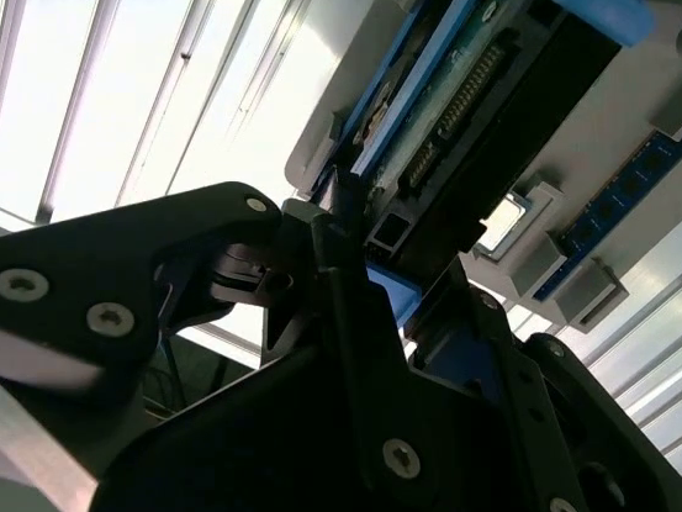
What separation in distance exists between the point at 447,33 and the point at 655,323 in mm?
278

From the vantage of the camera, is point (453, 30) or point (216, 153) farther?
point (216, 153)

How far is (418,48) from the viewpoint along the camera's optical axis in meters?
0.176

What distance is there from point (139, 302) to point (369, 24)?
20.1 cm

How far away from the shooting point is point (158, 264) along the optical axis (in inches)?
3.22

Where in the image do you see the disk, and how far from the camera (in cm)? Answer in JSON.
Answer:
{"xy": [488, 78], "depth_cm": 10.4}

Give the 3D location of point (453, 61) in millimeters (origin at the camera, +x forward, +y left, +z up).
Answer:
(126, -29, 51)

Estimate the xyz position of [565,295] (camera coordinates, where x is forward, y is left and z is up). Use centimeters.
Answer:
(29.4, -13.6, -2.4)

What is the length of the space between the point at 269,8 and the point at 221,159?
0.085m

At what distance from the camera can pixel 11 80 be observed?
25.8cm

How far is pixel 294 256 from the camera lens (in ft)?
0.359

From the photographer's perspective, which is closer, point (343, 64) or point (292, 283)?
point (292, 283)

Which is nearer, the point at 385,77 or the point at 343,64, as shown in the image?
the point at 385,77

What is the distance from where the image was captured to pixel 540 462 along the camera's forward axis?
0.245 ft

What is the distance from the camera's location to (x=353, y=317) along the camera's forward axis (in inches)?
3.37

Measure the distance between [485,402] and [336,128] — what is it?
0.603 ft

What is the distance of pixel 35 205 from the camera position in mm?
296

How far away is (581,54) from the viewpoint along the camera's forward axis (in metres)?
0.096
